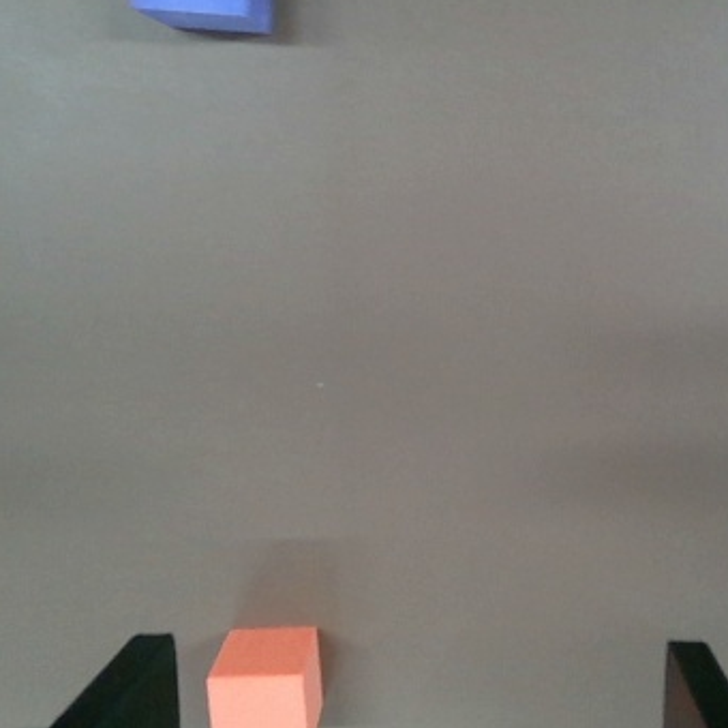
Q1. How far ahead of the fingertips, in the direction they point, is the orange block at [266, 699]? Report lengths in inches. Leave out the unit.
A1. 13.4

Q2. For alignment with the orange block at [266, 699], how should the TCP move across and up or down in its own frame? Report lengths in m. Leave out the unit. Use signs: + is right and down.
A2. -0.123, 0.200

